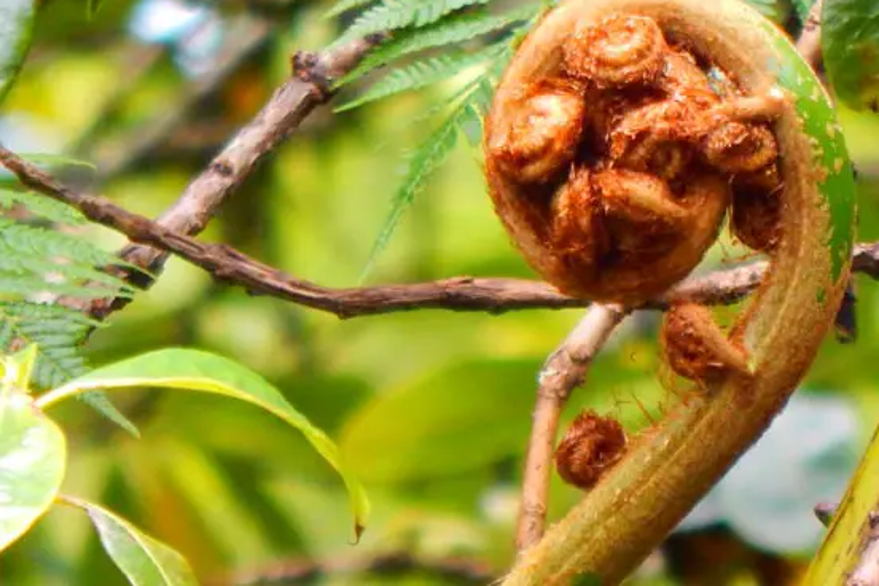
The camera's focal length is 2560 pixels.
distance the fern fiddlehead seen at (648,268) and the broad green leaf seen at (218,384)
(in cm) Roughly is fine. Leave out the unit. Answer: 8
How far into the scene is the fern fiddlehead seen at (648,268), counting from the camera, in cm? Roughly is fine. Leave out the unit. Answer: 44
